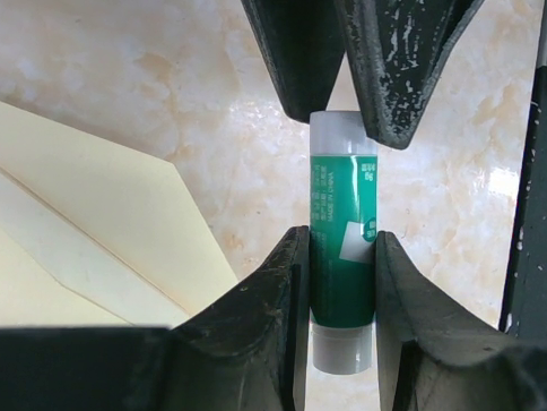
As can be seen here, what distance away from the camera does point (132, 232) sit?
0.947 feet

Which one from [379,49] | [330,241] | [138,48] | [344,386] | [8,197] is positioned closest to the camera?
[379,49]

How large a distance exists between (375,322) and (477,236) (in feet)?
0.802

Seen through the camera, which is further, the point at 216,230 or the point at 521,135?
the point at 521,135

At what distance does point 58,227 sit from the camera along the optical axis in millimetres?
280

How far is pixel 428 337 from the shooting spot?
69 millimetres

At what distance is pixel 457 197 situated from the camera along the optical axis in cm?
34.5

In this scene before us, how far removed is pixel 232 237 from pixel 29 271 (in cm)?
10.7

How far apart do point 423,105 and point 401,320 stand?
6.0cm

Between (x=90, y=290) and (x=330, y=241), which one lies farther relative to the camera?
(x=90, y=290)

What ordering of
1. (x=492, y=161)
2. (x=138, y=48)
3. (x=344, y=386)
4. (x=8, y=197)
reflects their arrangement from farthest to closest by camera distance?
(x=492, y=161) → (x=344, y=386) → (x=138, y=48) → (x=8, y=197)

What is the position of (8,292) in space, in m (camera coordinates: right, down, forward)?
(-0.135, 0.044, 0.275)

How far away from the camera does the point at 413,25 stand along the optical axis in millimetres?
107

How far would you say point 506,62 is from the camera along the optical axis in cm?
36.3

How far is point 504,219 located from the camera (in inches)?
13.96

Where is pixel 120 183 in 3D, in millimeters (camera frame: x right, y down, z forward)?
(-84, -12, 287)

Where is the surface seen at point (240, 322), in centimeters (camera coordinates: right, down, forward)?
(-0.5, 1.9, 8.2)

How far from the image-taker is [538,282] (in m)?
0.358

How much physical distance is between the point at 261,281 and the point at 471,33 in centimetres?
33.2

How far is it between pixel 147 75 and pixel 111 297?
128 millimetres

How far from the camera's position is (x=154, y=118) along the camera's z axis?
0.297 m

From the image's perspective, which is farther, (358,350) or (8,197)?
(8,197)

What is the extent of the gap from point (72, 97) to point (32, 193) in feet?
0.185
